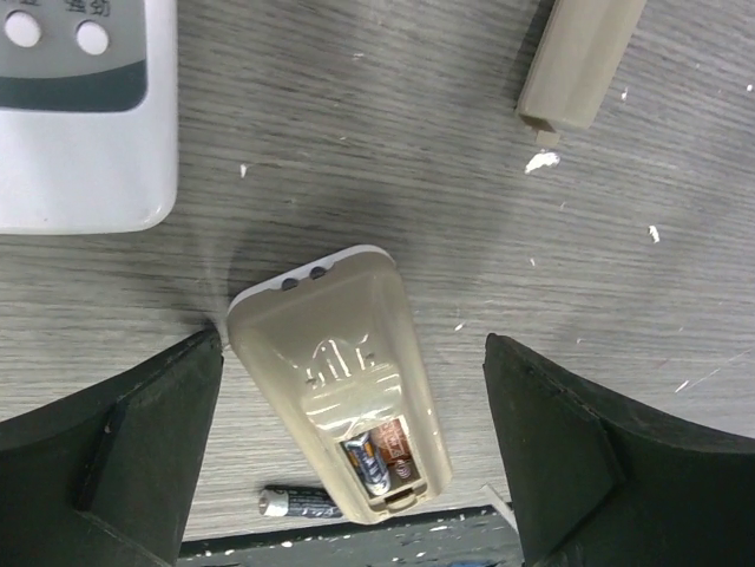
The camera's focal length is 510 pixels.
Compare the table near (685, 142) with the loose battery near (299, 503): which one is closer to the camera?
table
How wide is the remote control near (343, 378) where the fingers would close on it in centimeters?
4.4
